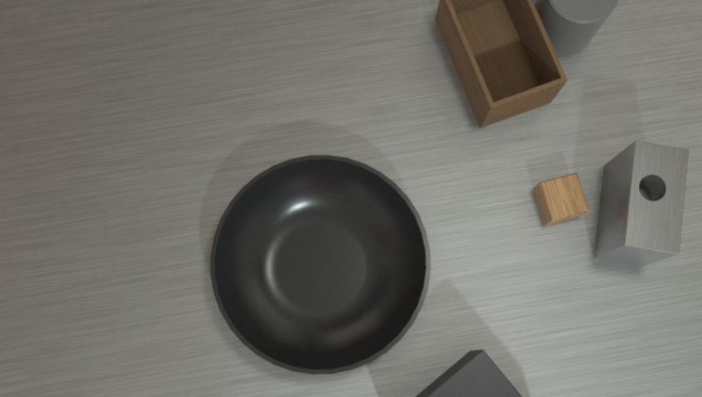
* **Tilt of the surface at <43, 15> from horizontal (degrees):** 0
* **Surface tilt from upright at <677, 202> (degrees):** 90
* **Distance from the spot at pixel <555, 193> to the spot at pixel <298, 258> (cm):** 18
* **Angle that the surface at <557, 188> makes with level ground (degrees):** 0
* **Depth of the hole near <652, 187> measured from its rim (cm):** 3
